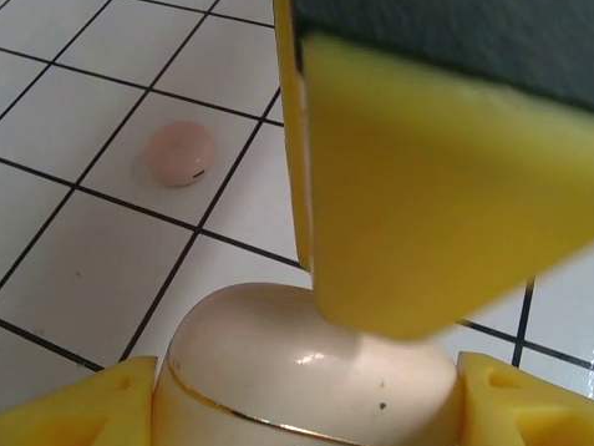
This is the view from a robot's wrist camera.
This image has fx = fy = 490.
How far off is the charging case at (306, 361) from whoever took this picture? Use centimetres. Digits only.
7.4
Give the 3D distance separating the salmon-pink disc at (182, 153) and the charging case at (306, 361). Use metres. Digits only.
0.272
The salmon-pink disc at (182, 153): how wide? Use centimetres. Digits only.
5.0
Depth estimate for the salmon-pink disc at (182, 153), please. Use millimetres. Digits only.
328
